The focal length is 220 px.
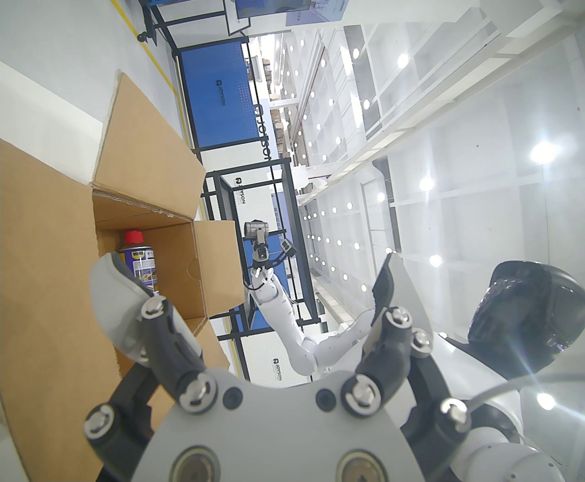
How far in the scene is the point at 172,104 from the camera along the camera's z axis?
2.748 meters

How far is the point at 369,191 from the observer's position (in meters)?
5.094

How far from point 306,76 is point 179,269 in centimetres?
584.5

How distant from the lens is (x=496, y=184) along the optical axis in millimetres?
3048

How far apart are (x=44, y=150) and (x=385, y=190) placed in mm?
5288

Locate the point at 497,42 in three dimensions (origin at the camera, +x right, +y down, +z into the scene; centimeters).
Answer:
(264.3, -245.7, 225.9)

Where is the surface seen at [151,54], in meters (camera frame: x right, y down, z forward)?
(-1.404, -2.107, 2.254)

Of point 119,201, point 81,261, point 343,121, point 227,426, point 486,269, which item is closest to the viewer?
point 227,426

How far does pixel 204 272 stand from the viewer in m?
0.505

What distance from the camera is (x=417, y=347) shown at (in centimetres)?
7.6

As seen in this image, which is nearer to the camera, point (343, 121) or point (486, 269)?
point (486, 269)

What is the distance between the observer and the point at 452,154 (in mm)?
3524

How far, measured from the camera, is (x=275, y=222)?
3.396 metres

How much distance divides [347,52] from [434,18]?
5.300 ft

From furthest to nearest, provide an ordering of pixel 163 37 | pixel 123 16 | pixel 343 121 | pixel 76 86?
pixel 343 121
pixel 163 37
pixel 123 16
pixel 76 86

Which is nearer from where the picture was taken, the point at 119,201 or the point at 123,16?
the point at 119,201

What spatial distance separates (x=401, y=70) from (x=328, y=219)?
12.119ft

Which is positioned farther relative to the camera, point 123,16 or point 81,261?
point 123,16

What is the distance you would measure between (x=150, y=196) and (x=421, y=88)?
4933mm

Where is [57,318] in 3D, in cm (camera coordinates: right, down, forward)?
(-14.7, 4.9, 13.5)

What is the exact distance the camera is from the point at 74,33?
1.111m

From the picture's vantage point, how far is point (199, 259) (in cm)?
49.8

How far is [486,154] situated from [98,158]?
459.9cm
